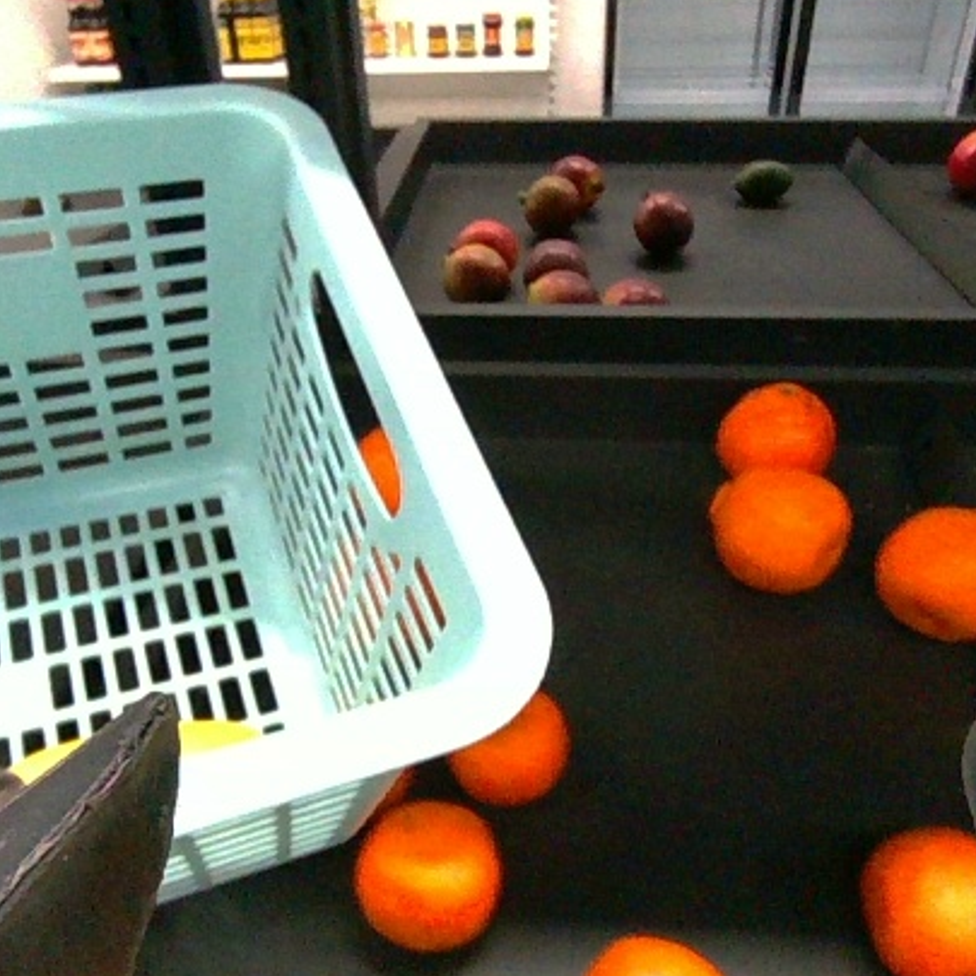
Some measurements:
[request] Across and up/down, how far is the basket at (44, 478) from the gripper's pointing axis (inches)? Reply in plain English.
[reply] To center the basket at (44, 478) on the tool axis, the gripper moves 8.7 inches to the left and 5.5 inches down.
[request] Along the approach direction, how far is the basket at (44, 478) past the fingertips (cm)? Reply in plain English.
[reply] Along the tool axis, the basket at (44, 478) sits beyond the tool tip by 32.5 centimetres.
